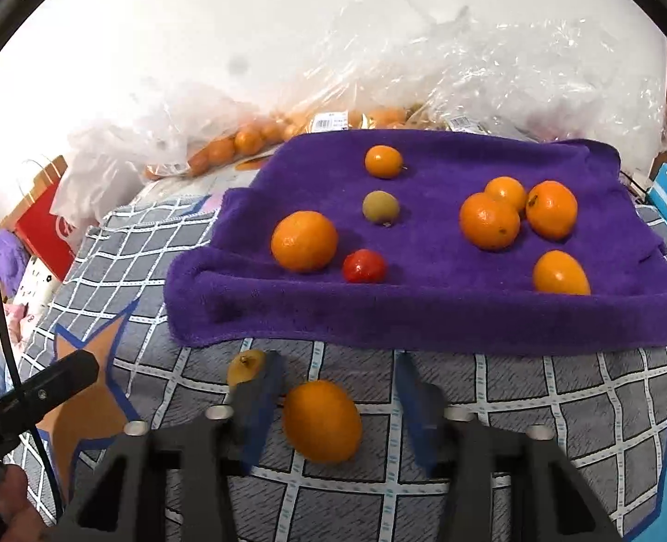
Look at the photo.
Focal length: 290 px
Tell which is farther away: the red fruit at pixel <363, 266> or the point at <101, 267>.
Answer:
The point at <101, 267>
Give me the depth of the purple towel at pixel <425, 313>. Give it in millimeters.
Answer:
119 mm
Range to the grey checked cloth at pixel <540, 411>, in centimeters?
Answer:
9.9 cm
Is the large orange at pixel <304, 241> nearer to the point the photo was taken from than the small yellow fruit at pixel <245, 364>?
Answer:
No
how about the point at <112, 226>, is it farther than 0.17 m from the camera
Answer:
Yes
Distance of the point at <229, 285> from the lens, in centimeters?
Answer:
13.9 cm
